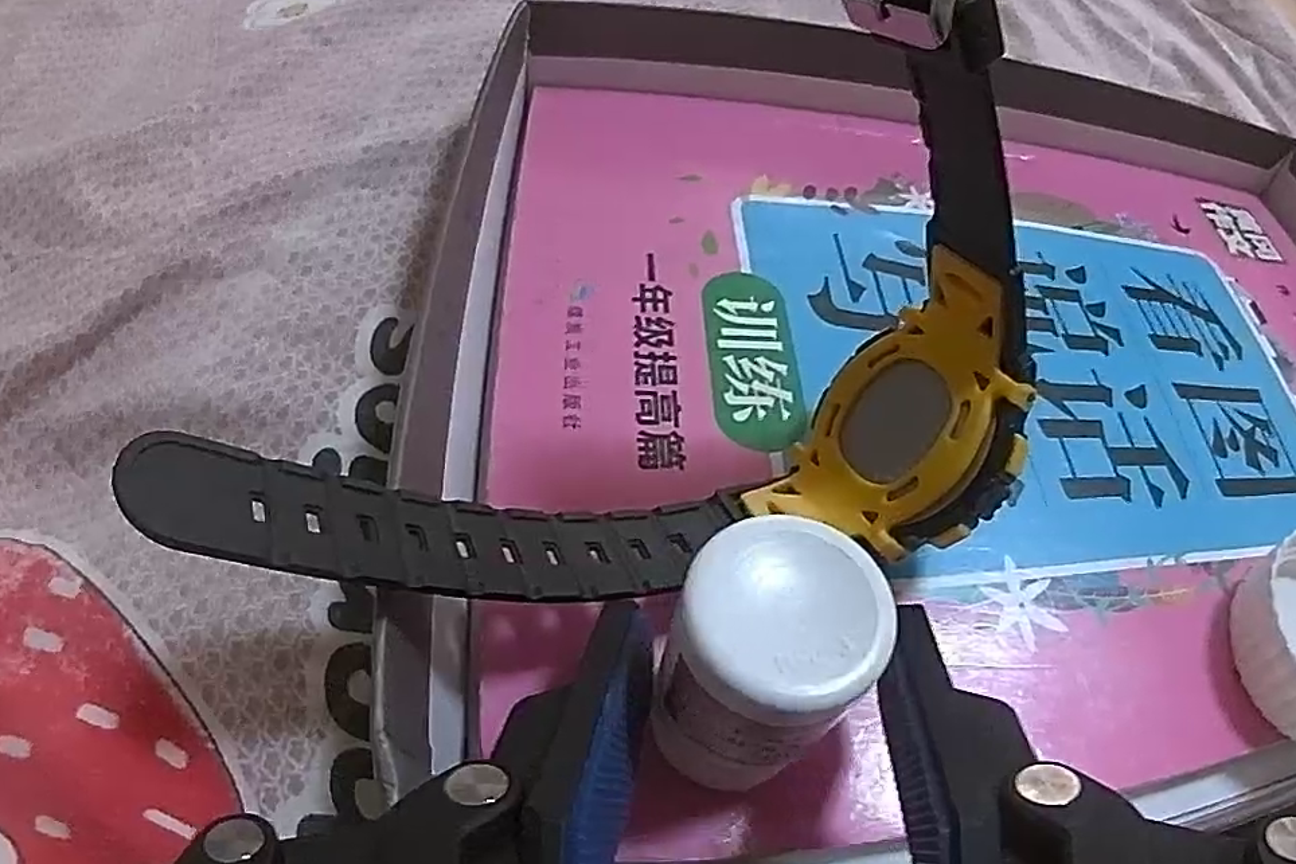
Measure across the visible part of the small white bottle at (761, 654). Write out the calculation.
Physical span ≈ 2.5 cm
Edges: (671, 623), (868, 693)
Span in pixels = √((868 - 671)² + (693 - 623)²) = 209 px
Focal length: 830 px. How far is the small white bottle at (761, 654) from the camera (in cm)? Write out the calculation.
Depth = focal length · physical span / span in pixels = 830 · 2.5 / 209 = 9.9 cm
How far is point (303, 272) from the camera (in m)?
0.168
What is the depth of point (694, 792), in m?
0.122
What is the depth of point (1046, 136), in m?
0.270
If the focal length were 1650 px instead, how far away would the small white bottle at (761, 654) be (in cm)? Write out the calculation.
Depth = focal length · physical span / span in pixels = 1650 · 2.5 / 209 = 19.7 cm
